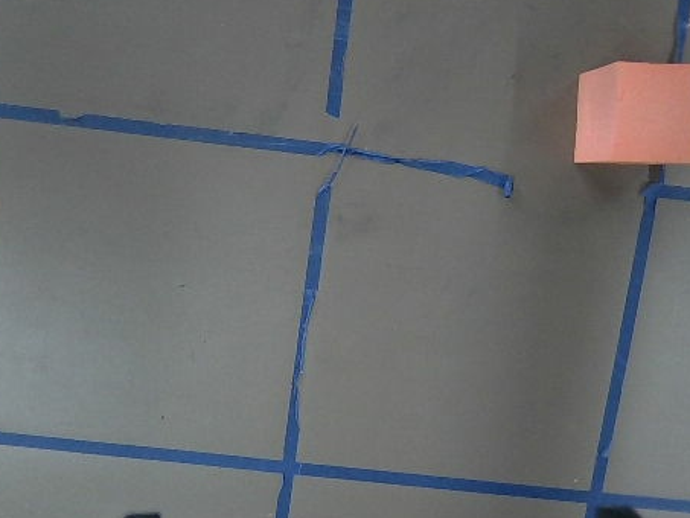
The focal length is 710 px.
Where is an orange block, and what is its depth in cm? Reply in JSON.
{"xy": [642, 113], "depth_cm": 44.3}
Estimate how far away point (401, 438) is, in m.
0.528
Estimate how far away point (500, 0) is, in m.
0.488
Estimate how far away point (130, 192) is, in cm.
49.7
